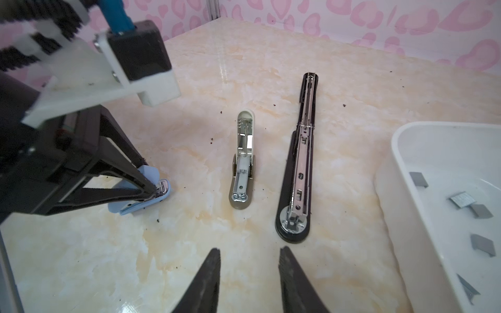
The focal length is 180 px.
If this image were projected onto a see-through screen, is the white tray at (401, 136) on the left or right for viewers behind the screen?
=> left
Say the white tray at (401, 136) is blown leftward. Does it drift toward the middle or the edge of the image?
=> the middle
